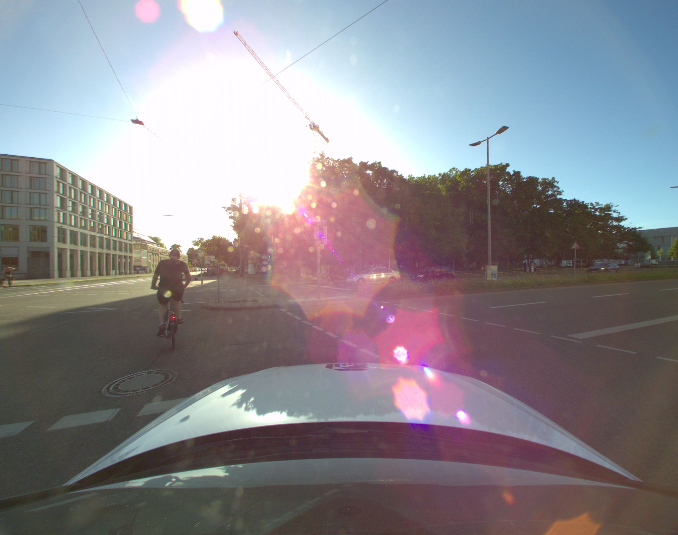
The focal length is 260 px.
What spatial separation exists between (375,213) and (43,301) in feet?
89.4

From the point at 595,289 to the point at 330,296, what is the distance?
13.5 m

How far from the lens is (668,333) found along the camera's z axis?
5.35m

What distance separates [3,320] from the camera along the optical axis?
7.38 metres

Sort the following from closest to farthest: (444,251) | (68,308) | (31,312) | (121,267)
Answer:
(31,312)
(68,308)
(444,251)
(121,267)

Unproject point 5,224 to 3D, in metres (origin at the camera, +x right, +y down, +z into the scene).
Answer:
(-61.40, -7.80, 48.42)

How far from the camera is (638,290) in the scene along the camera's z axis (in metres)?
12.5

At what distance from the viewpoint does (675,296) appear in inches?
410

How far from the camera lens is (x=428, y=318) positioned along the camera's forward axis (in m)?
7.10

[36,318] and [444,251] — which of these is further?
[444,251]

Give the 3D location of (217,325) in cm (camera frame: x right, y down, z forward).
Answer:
(-311, 147, 664)

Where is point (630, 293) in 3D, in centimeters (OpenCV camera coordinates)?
(1326, 118, 1144)

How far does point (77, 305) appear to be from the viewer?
10.4 m

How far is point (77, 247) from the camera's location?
58.2m

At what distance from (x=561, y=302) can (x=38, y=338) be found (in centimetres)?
1523

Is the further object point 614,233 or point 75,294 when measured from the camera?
point 614,233

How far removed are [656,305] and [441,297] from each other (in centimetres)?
685

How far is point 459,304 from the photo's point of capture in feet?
30.4

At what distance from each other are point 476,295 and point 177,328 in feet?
38.0

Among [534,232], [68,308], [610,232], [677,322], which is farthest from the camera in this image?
[610,232]

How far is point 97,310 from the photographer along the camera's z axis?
29.6 ft

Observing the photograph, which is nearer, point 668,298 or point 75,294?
point 668,298

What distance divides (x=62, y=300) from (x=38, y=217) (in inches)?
2314
